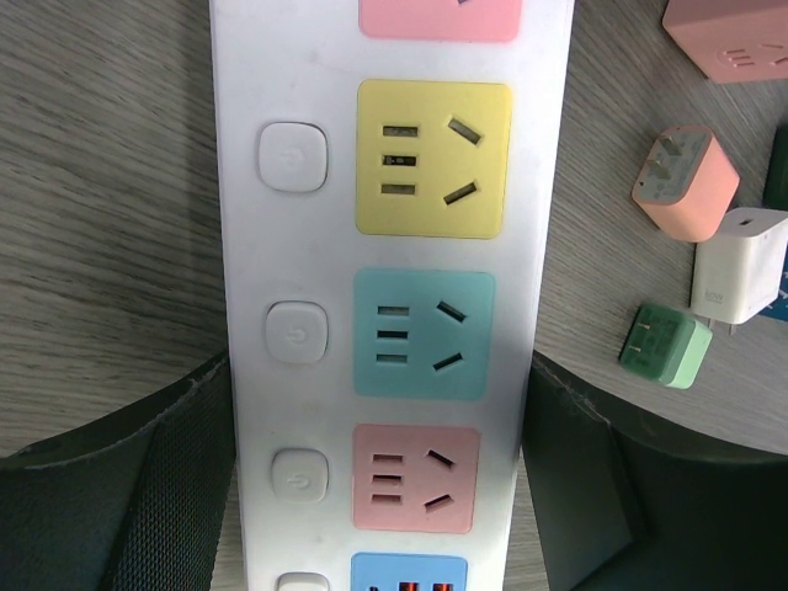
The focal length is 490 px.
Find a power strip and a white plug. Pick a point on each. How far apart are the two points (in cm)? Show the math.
Power strip: at (387, 153), depth ≈ 10.7 cm
White plug: at (736, 264), depth ≈ 27.3 cm
Offset in the image plane ≈ 19.7 cm
Depth offset = 27.3 - 10.7 = 16.6 cm
Distance = sqrt(offset in the image plane^2 + depth offset^2) = sqrt(19.7^2 + 16.6^2) = 25.8 cm
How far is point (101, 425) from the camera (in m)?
0.087
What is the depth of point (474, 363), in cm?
12.1
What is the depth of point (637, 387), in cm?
30.0
